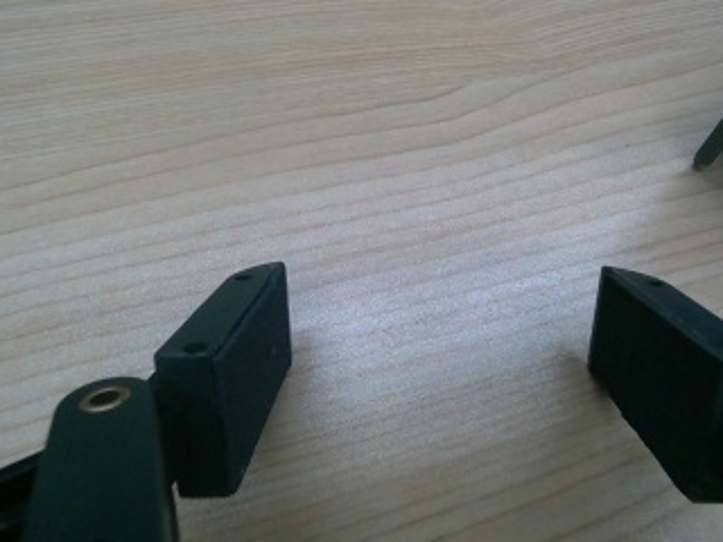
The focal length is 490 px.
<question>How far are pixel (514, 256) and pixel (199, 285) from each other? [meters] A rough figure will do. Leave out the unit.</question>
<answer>0.08</answer>
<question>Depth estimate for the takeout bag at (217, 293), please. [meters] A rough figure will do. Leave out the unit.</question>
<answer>Takeout bag not found</answer>
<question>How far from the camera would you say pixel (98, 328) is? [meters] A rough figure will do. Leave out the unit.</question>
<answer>0.12</answer>
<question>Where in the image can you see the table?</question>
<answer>(369, 145)</answer>
